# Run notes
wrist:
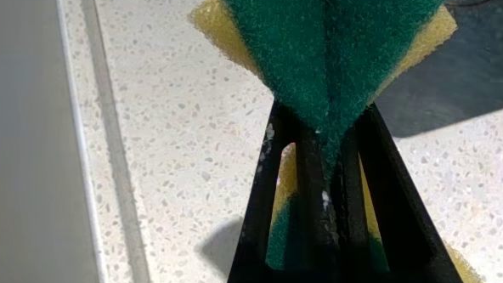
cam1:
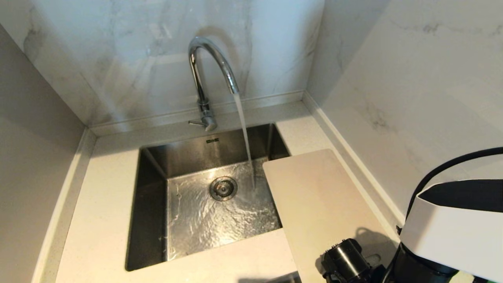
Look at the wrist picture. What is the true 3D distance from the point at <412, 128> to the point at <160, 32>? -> 31.3 centimeters
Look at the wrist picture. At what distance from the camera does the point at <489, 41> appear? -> 63.4 centimeters
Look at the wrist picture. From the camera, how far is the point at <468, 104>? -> 59.7 centimeters
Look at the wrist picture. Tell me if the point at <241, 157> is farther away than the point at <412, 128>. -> no
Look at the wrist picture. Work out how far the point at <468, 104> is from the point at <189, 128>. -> 37.3 centimeters
